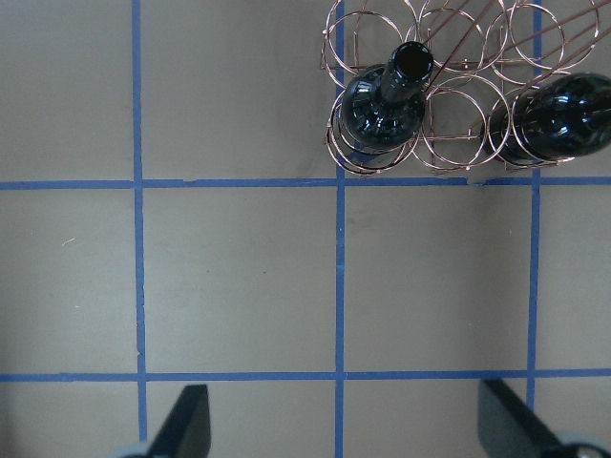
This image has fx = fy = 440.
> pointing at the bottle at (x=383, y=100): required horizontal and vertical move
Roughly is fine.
5 cm right, 14 cm up.
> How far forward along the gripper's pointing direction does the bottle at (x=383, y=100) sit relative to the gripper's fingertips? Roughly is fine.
~20 cm.
